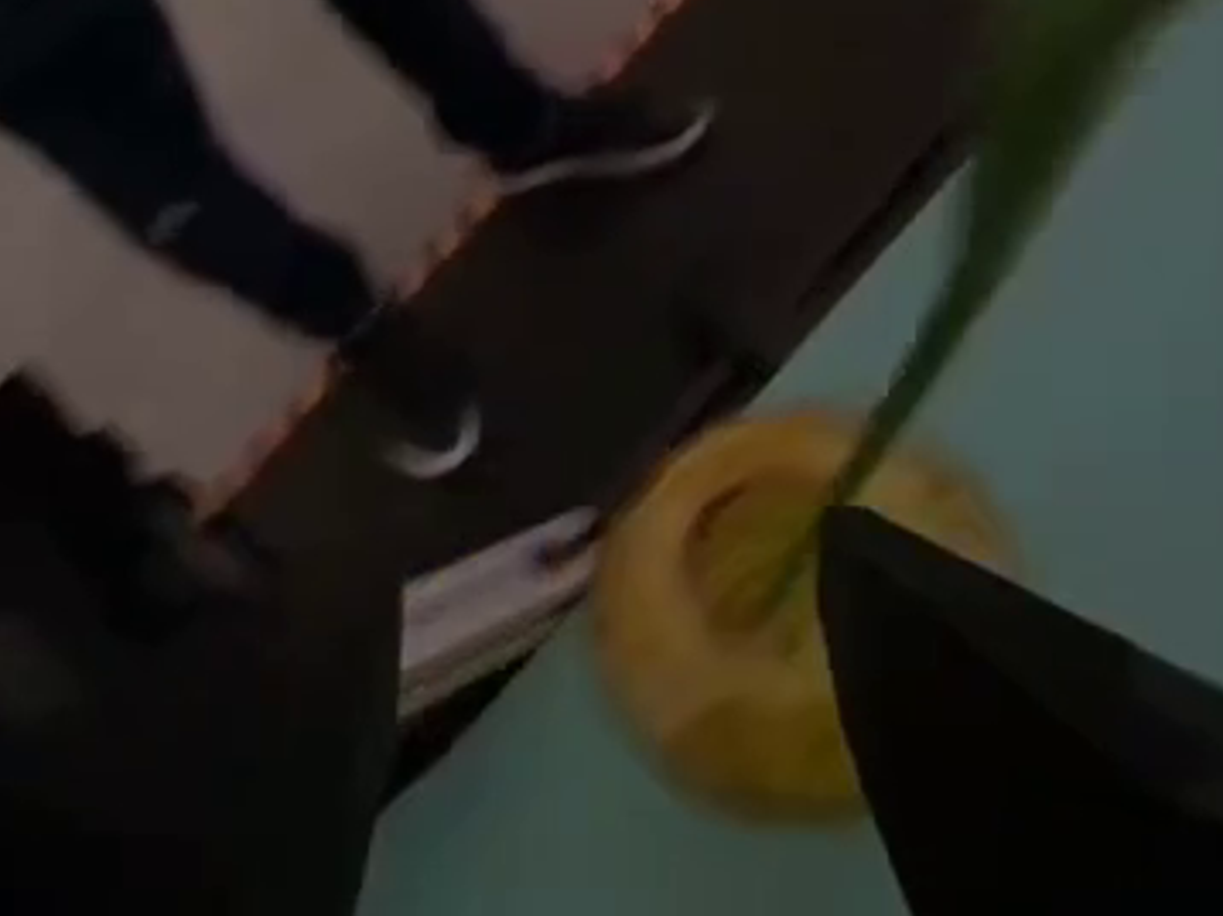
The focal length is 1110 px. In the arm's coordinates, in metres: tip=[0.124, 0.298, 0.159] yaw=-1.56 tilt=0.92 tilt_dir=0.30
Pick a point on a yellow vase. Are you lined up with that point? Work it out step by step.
Yellow vase: pixel (715, 668)
Going straight down, the gripper lands at: (754, 712)
Error right in the picture ≈ -0.005 m
Error up in the picture ≈ 0.006 m
Picture right, in the arm's axes = (cos(yaw), sin(yaw)) = (cos(-1.56), sin(-1.56)) = (0.011, -1.000)
Picture up, in the arm's axes = (-sin(yaw), cos(yaw)) = (1.000, 0.011)
Move = error right × picture right + error up × picture up = -0.005 × (0.011, -1.000) + 0.006 × (1.000, 0.011) = (0.006, 0.005) m
Target = tip + move = (0.124, 0.298) + (0.006, 0.005) = (0.130, 0.303) m
Distance to move = √(0.006² + 0.005²) = 0.008 m
Lined up (within 0.02 m)? 0.008 < 0.02, so yes
